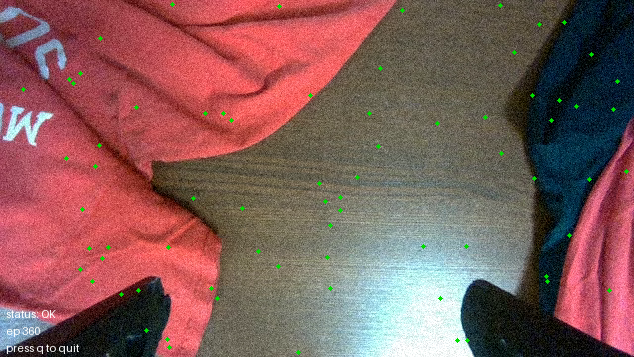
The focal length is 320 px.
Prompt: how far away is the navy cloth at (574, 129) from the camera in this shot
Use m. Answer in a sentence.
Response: It's about 0.285 meters away.

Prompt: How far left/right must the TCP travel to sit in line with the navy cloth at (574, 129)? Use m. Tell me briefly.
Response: Just about 0.232 meters right.

